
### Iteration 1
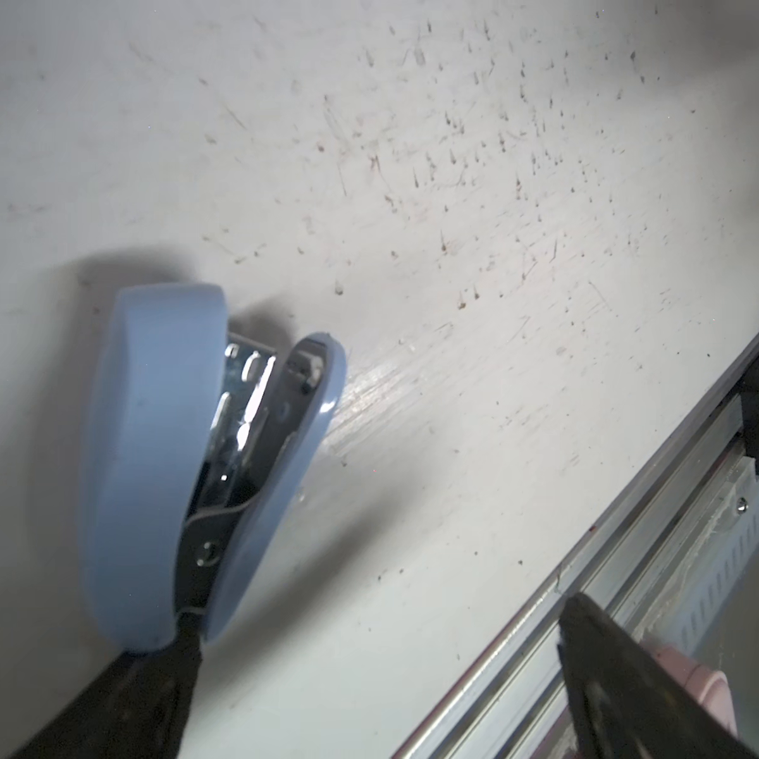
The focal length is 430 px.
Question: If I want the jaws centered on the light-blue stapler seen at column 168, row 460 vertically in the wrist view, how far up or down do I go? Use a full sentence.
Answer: On the wrist cam picture, the light-blue stapler seen at column 168, row 460 is away from where the fingers aim, vertically, by 4.4 centimeters up.

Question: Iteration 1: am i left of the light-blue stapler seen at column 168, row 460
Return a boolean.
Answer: false


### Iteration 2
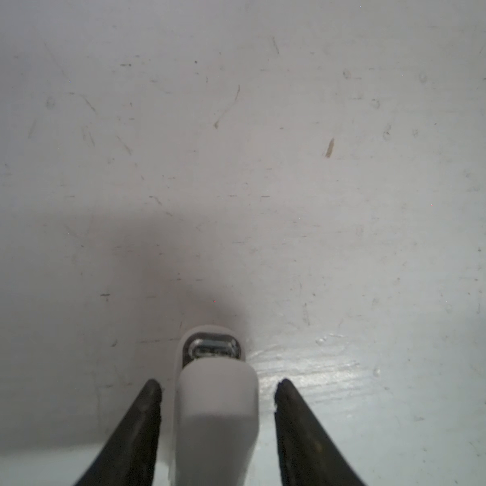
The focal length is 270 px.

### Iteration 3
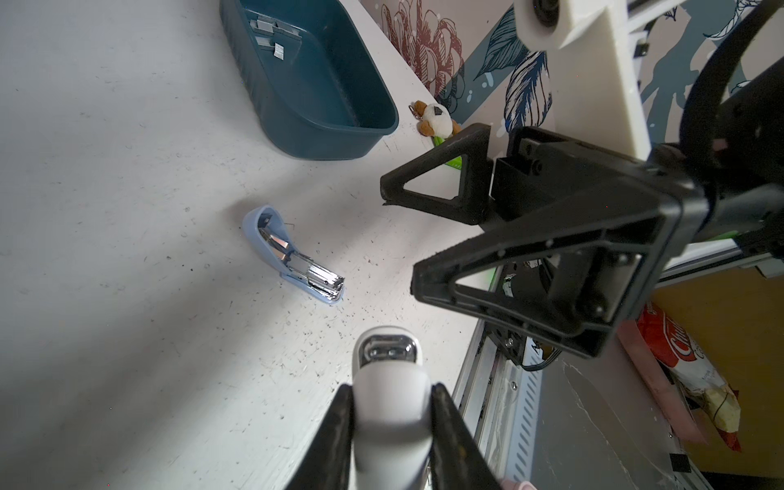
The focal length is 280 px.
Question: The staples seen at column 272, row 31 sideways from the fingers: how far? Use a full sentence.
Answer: To line the gripper up with the staples seen at column 272, row 31, it needs to move 15.1 centimeters left.

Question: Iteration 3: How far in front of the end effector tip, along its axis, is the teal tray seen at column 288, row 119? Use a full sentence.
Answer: Only counting the approach direction, the teal tray seen at column 288, row 119 is forward of the fingertip plane by 21.9 centimeters.


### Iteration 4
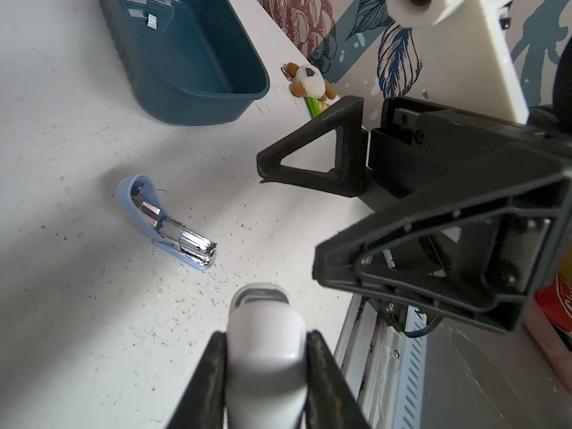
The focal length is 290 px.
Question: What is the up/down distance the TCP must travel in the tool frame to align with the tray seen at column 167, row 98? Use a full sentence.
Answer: To line the gripper up with the tray seen at column 167, row 98 in its own frame, it must move 2.6 centimeters up.

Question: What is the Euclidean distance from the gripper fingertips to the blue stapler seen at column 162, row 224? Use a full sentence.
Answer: The distance separating the blue stapler seen at column 162, row 224 from the fingertips is 18.1 centimeters.

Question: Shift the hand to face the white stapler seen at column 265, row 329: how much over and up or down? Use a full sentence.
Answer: The in-plane displacement between the gripper axis and the white stapler seen at column 265, row 329 amounts to 0.1 centimeters right and 1.6 centimeters up.


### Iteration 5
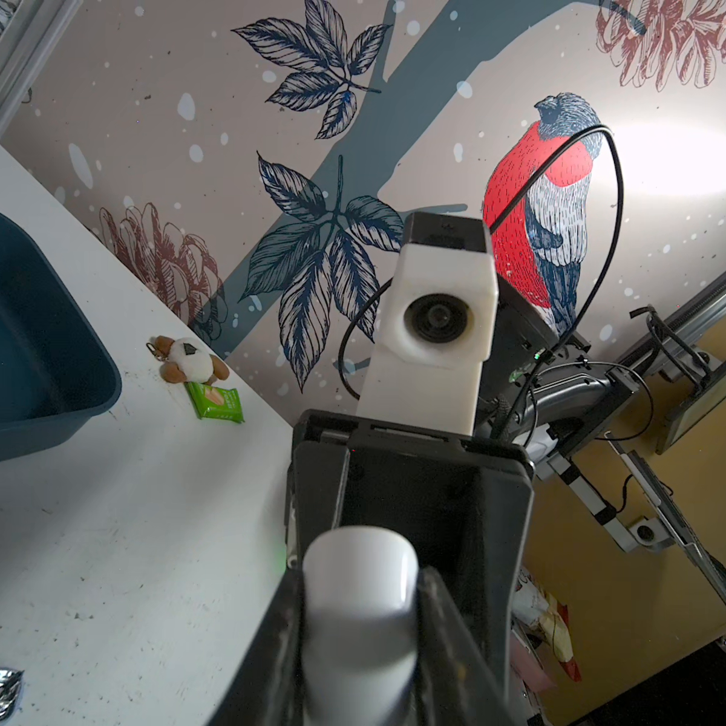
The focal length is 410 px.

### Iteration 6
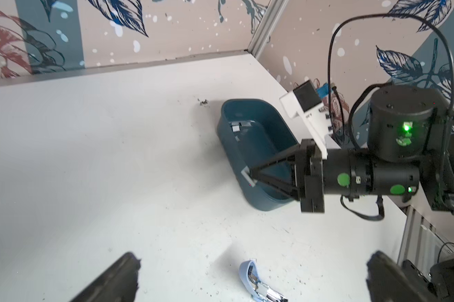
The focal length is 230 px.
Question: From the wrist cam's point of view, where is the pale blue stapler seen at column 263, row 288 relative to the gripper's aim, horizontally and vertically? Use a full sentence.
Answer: For a straight-on approach to the pale blue stapler seen at column 263, row 288, shift the end effector 2.0 centimeters right and 27.5 centimeters down.

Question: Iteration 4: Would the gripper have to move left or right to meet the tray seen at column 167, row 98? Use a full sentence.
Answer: Measured against the claw, the tray seen at column 167, row 98 lies left.

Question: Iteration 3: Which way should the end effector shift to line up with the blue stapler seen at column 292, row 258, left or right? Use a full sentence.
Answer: To center on the blue stapler seen at column 292, row 258, the arm must translate left.

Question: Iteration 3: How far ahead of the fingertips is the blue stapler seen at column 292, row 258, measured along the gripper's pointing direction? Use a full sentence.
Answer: Along the tool axis, the blue stapler seen at column 292, row 258 sits beyond the tool tip by 14.9 centimeters.

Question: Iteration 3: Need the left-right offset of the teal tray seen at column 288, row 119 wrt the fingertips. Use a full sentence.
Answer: Taken left-right from the claw, the teal tray seen at column 288, row 119 is located 9.2 centimeters left.

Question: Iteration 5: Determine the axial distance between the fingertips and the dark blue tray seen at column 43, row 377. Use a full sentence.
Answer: The dark blue tray seen at column 43, row 377 lies ahead of the gripper tips, along the gripper axis, by 28.6 centimeters.

